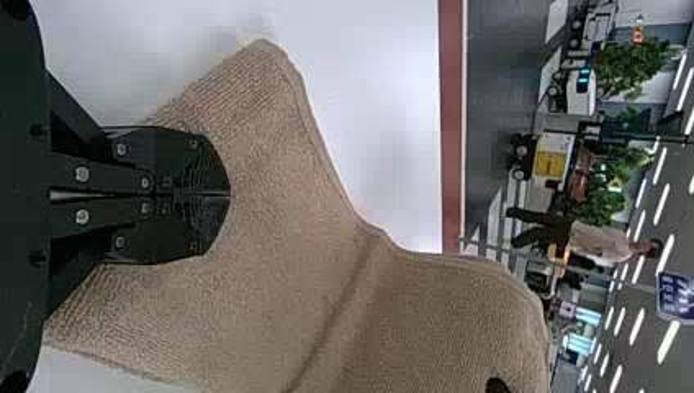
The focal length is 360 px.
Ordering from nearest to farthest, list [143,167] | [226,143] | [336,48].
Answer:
[143,167] < [226,143] < [336,48]

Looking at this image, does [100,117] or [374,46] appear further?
[374,46]

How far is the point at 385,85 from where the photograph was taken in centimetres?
35.1

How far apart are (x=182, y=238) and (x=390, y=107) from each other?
263mm

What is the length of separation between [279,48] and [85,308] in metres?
0.174

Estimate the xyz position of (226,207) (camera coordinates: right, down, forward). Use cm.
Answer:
(-6.5, 0.7, 19.0)

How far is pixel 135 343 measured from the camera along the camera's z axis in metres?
0.187

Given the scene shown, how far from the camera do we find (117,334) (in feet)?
0.586

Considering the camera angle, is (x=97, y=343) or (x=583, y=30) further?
(x=583, y=30)

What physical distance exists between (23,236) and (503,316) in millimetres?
314

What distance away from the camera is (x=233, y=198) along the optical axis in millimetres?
221

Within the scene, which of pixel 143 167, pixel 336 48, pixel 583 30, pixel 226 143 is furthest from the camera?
pixel 583 30

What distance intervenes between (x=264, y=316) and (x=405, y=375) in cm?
12.7

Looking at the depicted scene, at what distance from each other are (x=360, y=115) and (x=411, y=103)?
10.3 centimetres

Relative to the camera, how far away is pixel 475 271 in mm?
321

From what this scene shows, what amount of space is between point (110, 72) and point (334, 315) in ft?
0.778

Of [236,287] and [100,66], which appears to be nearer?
[100,66]

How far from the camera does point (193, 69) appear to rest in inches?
7.84

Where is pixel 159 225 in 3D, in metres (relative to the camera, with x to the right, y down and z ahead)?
(-0.081, 0.013, 0.152)

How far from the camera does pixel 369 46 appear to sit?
31.5cm

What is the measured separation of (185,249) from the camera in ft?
0.544

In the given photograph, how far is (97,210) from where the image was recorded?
4.88 inches

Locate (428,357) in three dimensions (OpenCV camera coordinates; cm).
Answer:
(6.7, 13.5, 29.3)
